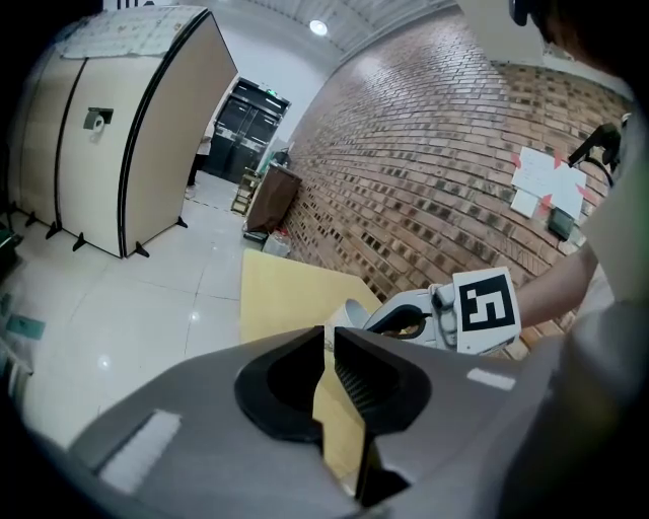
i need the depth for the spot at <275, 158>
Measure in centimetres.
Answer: Estimated at 257 centimeters.
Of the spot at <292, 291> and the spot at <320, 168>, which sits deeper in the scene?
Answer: Looks like the spot at <320, 168>.
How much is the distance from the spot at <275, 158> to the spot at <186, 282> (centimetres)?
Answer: The distance is about 262 centimeters.
